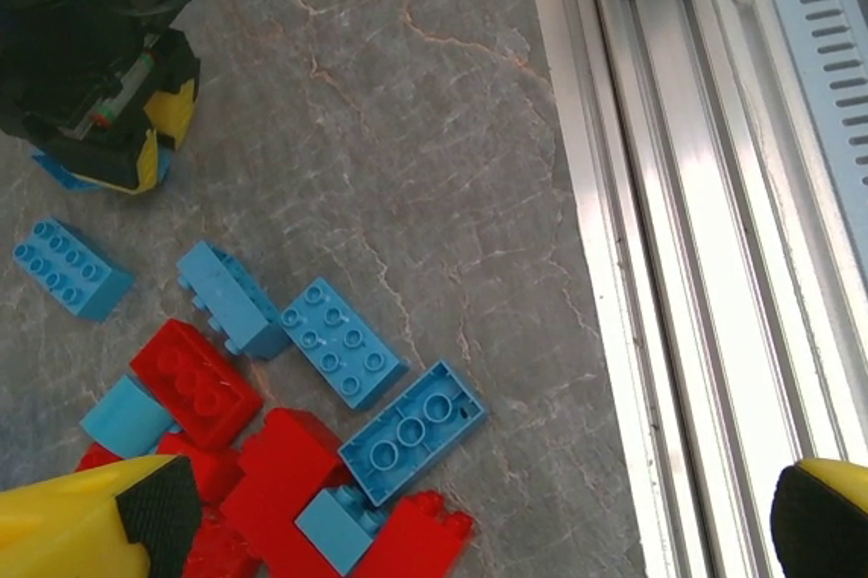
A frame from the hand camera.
Turn this photo upside down. Is the gripper then to the right or left of the small red studded plastic brick at (x=217, y=471)?
a) right
b) left
b
In pixel coordinates with the origin at the top-left and y increasing downward, which has the smaller y value: the red lego brick at (x=179, y=367) or the small red studded plastic brick at (x=217, y=471)?
a) the red lego brick
b) the small red studded plastic brick
a
Sweeping your eyes across from the right edge, would the small red studded plastic brick at (x=217, y=471) be seen before or after the midpoint?
a) before
b) after
b
